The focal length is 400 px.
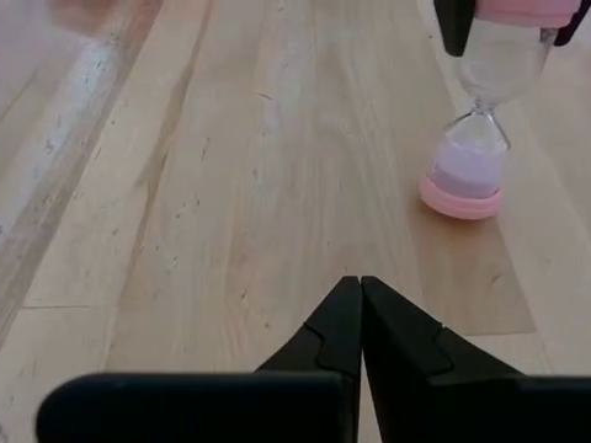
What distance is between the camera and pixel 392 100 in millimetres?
274

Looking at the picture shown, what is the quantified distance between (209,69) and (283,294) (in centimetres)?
19.9

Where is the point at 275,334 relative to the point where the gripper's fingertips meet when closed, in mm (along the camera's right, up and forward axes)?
(-26, -31, 69)

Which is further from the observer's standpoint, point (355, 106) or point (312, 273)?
point (355, 106)

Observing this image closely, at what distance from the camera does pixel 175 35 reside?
1.114ft

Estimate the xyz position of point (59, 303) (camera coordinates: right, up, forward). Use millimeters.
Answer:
(-110, -38, 192)

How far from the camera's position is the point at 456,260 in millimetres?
194

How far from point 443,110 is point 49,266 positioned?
0.822 ft

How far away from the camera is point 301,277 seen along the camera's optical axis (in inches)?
7.61

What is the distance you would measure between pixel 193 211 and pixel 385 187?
108 mm

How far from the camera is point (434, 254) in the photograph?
0.197 meters

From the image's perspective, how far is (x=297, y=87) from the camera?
28.8 cm

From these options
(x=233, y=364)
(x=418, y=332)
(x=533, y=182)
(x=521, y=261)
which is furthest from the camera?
(x=533, y=182)

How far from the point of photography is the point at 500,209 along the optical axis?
21.2 cm

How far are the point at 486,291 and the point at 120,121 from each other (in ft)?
0.808

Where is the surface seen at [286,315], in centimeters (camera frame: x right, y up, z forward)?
(-0.4, -4.3, 18.2)

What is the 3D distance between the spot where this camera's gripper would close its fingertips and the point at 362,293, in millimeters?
19

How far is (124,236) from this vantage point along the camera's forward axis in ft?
0.700

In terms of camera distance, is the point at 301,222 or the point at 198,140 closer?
the point at 301,222

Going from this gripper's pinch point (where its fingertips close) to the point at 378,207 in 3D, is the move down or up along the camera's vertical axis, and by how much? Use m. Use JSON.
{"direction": "up", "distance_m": 0.027}

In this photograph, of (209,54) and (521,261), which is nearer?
(521,261)

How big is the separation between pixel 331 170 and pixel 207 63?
0.149 m

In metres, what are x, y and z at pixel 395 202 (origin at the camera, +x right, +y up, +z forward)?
(0.056, 0.011, 0.219)

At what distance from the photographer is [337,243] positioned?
204 mm

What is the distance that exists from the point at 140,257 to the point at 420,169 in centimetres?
16.2

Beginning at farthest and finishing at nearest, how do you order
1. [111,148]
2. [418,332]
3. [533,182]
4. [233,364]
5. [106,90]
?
[106,90] → [111,148] → [533,182] → [233,364] → [418,332]

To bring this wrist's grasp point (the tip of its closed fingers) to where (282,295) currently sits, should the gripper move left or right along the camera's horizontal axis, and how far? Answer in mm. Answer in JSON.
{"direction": "left", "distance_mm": 23}
